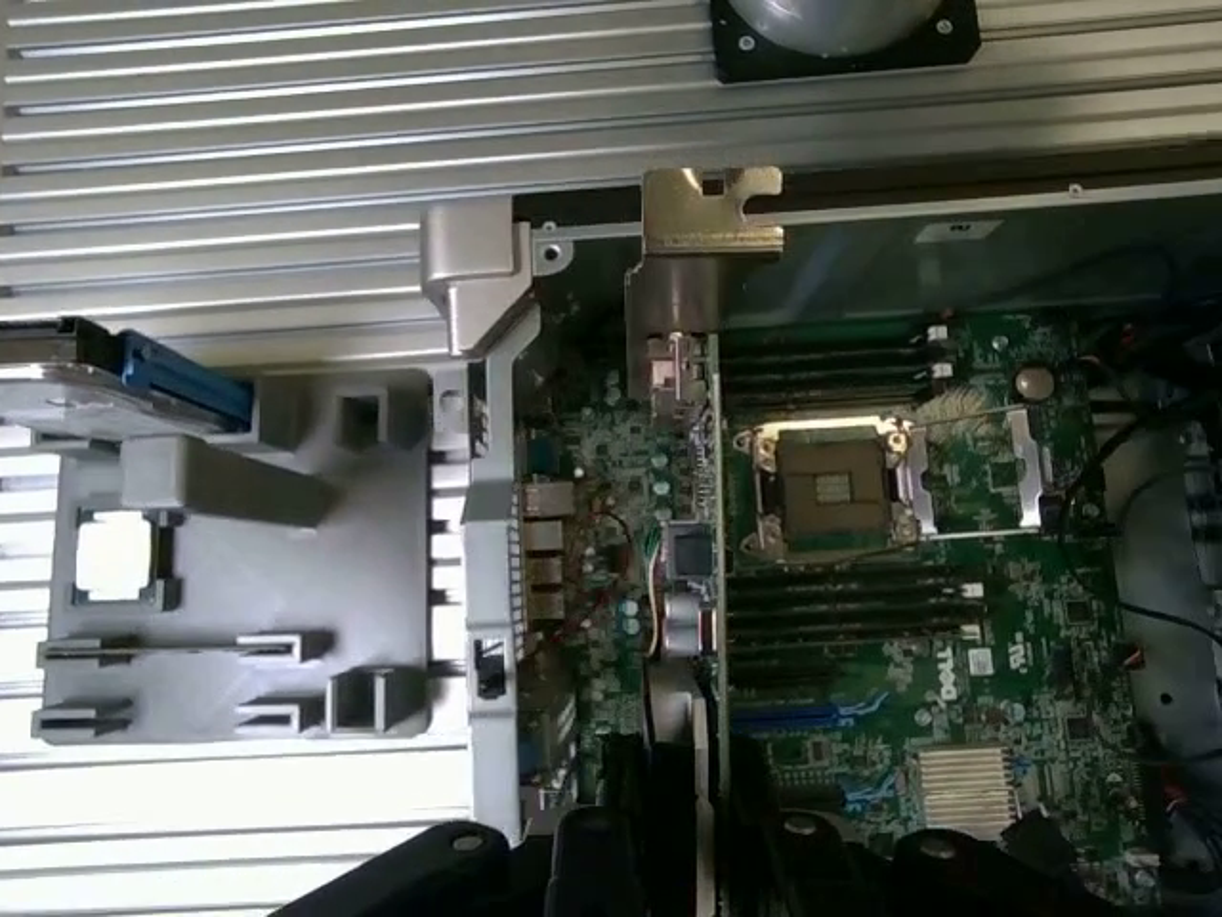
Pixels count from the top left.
Q: Confirm or deny: the silver bracket at 478,256 is wider than 29 mm. Answer yes or no.
A: yes
Q: From the camera, how far is the silver bracket at 478,256? [millimetres] A rough figure will do. Digits only.
A: 270
